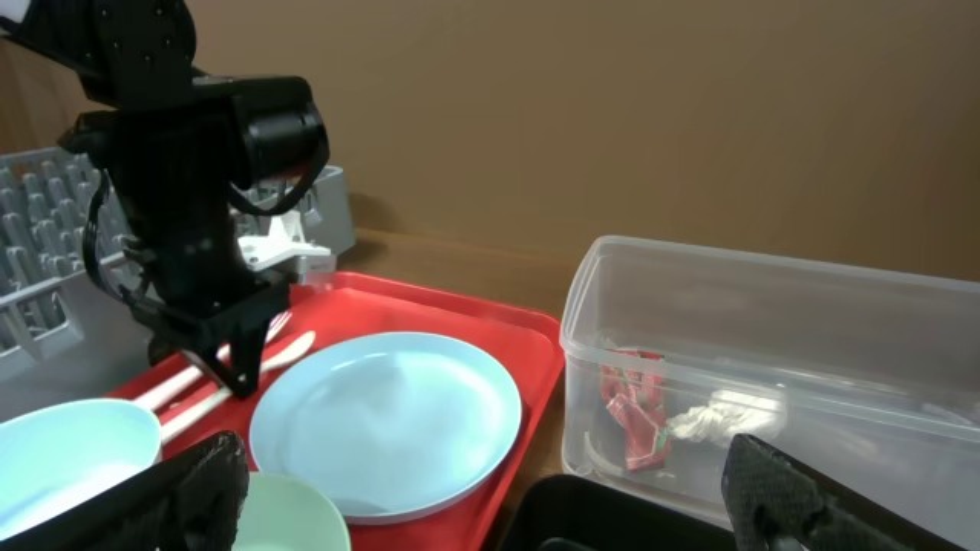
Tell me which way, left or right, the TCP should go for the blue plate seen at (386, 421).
My answer: left.
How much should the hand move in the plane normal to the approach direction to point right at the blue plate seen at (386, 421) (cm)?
Go 7.3cm to the left and 17.5cm down.
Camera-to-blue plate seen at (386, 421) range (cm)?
About 35.9cm.
